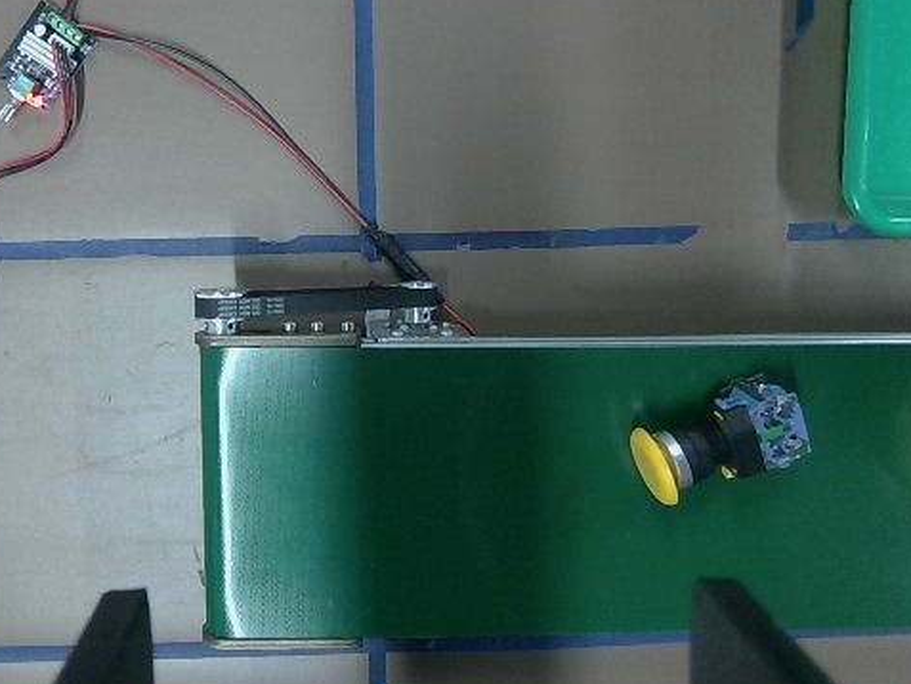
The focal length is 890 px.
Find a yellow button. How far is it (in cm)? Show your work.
Location: (652, 459)
Edge pixels: (635, 428), (674, 505)
Size in the image = sqrt((674 - 635)**2 + (505 - 428)**2) = 86 px
Physical size ~ 4.1 cm
Distance = focal length * physical size / size in the image = 890 * 4.1 / 86 = 42.4 cm
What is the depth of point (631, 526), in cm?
44.4
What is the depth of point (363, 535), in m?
0.44
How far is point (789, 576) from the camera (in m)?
0.45
